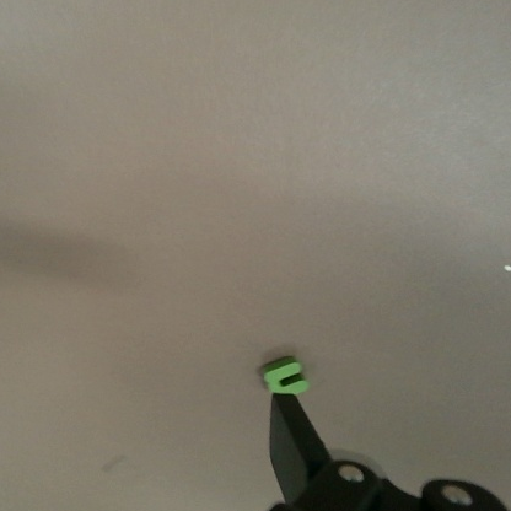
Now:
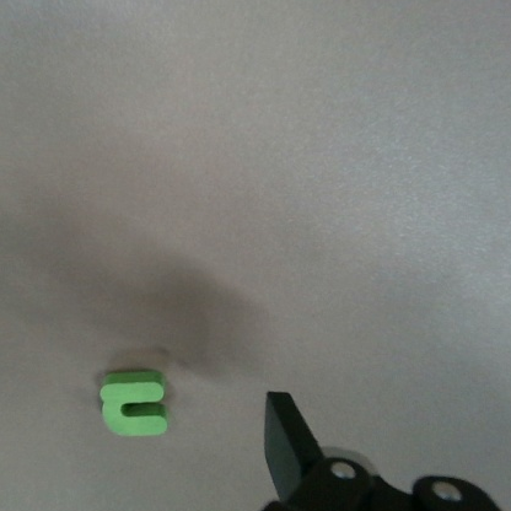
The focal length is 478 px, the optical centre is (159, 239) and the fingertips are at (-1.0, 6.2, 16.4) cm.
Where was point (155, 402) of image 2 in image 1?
[297, 373]
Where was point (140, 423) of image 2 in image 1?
[292, 387]
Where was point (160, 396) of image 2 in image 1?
[299, 369]
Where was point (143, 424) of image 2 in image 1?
[294, 387]
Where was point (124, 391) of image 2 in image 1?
[278, 373]
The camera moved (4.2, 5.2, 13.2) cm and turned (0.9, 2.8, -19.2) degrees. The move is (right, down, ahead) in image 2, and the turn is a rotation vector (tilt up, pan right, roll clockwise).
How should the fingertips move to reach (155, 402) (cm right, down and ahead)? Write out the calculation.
In image 1: (297, 373)
Lens distortion: small
Without the rotation = (297, 373) rotated by (-0.9, -2.8, 19.2) degrees = (221, 414)
Shift in x = 221 - 155 = 66 px
Pixels from centre = 221 - 159 = 62 px
Depth = (focal length * move right - pixels from centre * move ahead) / shift = (478 * 4.2 - 62 * 13.2) / 66 = (2007.6 - 818.4) / 66 = 1189.2 / 66 = 18.0 cm
Right of the camera = (x - centre x) * depth / focal length = (155 - 159) * 18.0 / 478 = -0.2 cm
Down from the camera = (y - centre y) * depth / focal length = (402 - 239) * 18.0 / 478 = 6.1 cm
From the fingertips = (right, down, depth) - fingertips = (-0.2, 6.1, 18.0) - (-1.0, 6.2, 16.4) = (0.8, -0.1, 1.6) cm
Between the fingers? no
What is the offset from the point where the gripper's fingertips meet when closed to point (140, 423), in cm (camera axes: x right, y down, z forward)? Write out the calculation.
In image 1: (292, 387)
Lens distortion: small
Without the rotation = (292, 387) rotated by (-0.9, -2.8, 19.2) degrees = (211, 425)
Shift in x = 211 - 140 = 71 px
Pixels from centre = 211 - 159 = 52 px
Depth = (focal length * move right - pixels from centre * move ahead) / shift = (478 * 4.2 - 52 * 13.2) / 71 = (2007.6 - 686.4) / 71 = 1321.2 / 71 = 18.6 cm
Right of the camera = (x - centre x) * depth / focal length = (140 - 159) * 18.6 / 478 = -0.7 cm
Down from the camera = (y - centre y) * depth / focal length = (423 - 239) * 18.6 / 478 = 7.2 cm
From the fingertips = (right, down, depth) - fingertips = (-0.7, 7.2, 18.6) - (-1.0, 6.2, 16.4) = (0.3, 1.0, 2.2) cm
Between the fingers? no
